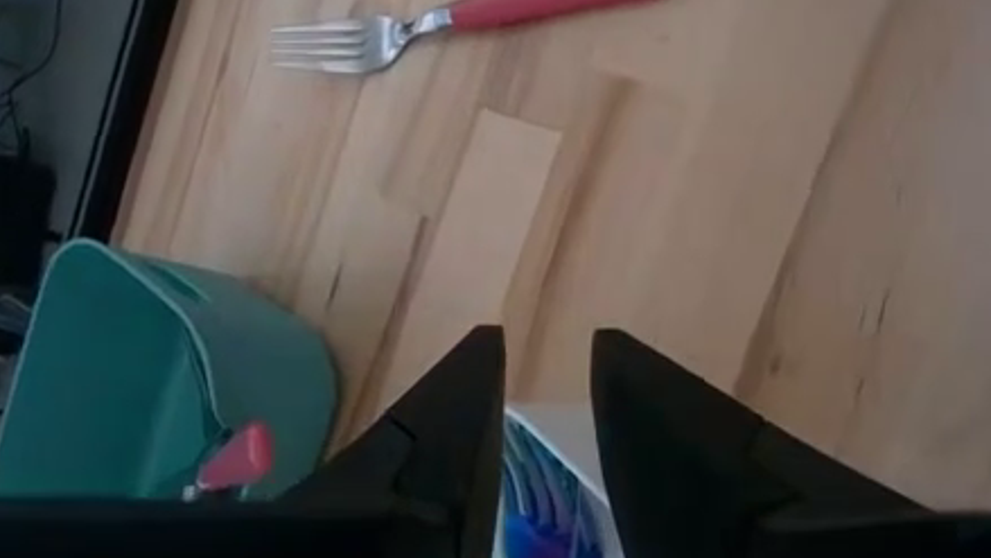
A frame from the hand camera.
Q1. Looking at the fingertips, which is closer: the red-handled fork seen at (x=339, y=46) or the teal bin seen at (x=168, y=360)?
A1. The red-handled fork

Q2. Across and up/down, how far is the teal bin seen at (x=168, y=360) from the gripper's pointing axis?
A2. 18.7 cm to the left / 14.0 cm down

